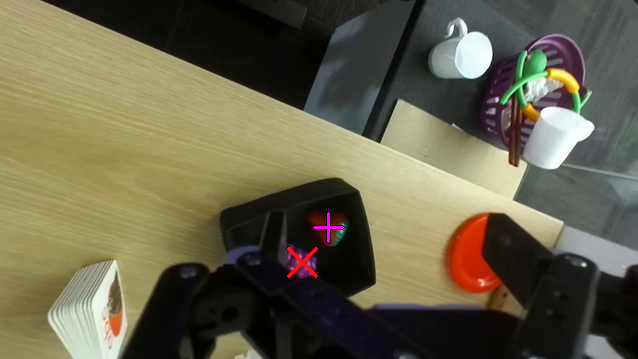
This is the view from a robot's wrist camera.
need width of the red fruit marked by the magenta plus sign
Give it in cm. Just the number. 4.4
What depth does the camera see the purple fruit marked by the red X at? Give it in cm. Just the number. 45.8
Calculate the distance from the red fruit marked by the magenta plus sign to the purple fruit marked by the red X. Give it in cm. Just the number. 5.5
